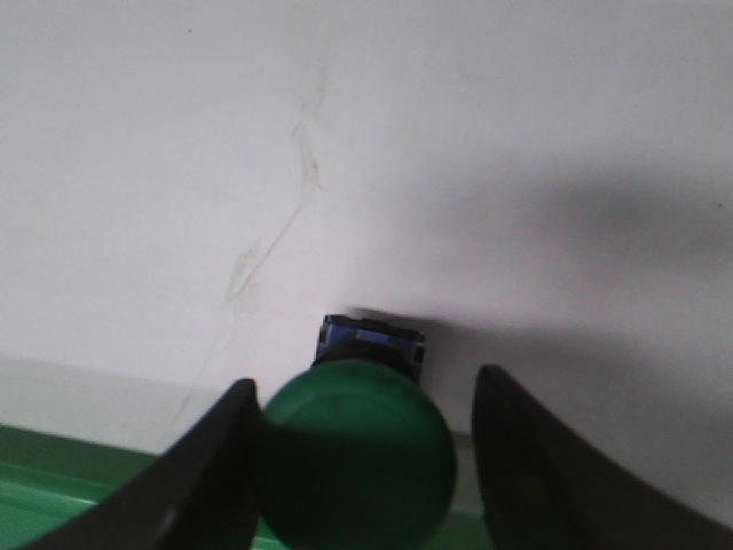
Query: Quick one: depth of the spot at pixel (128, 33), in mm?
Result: about 191 mm
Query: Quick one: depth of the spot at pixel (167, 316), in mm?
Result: about 190 mm
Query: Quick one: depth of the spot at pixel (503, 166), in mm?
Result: about 175 mm
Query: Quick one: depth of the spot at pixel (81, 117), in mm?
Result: about 194 mm
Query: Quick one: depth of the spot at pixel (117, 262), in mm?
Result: about 193 mm
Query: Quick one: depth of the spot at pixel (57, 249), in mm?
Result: about 196 mm
